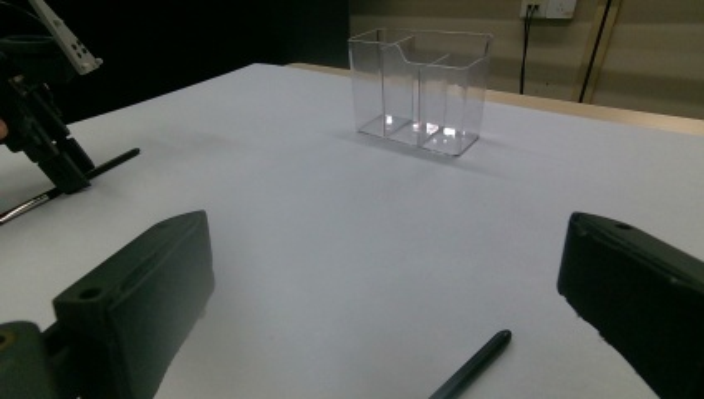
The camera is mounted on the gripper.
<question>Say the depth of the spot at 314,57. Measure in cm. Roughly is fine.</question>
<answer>134 cm</answer>
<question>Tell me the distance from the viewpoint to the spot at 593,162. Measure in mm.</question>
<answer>323 mm</answer>
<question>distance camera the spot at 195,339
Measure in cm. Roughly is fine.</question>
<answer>21 cm</answer>
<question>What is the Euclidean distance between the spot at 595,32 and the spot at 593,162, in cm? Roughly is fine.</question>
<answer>122 cm</answer>
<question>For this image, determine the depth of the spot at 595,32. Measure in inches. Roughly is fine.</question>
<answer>48 in</answer>
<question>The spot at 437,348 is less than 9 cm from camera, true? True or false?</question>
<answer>false</answer>
